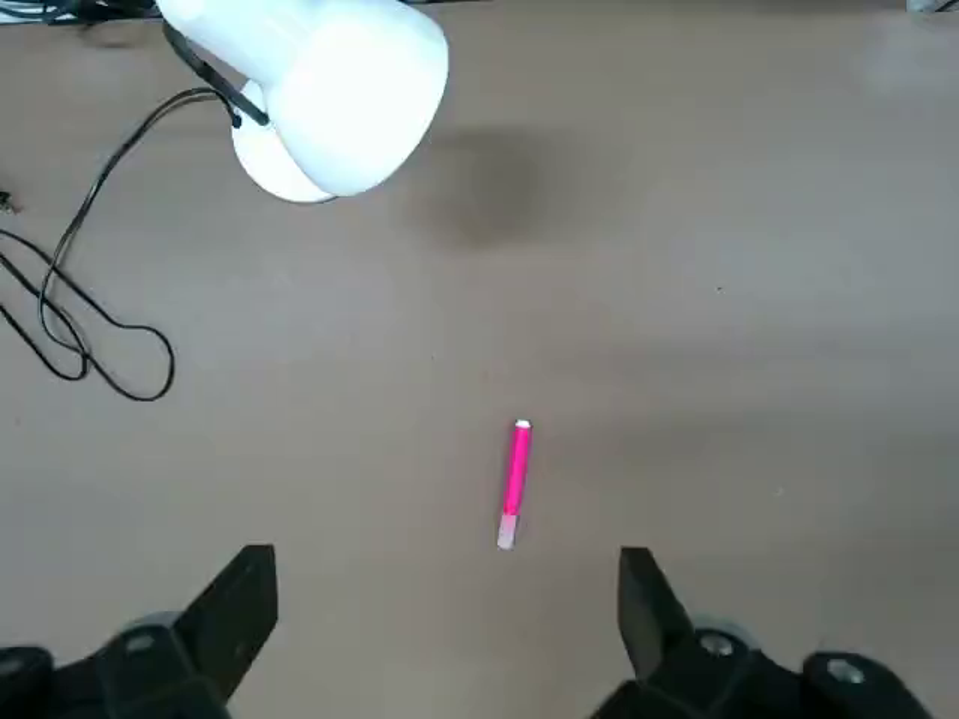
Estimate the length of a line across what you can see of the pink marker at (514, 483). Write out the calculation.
Real size ≈ 13.5 cm
Opposite edges: (505, 549), (524, 420)
Apparent size = √((524 - 505)² + (549 - 420)²) = 130 px
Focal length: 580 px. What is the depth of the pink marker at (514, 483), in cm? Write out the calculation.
Depth = focal length × real size / apparent size = 580 × 13.5 / 130 = 60.2 cm
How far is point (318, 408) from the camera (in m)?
0.594
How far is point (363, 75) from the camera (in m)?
0.289
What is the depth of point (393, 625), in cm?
61.0
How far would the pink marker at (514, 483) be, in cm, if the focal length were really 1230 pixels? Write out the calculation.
Depth = focal length × real size / apparent size = 1230 × 13.5 / 130 = 127.7 cm
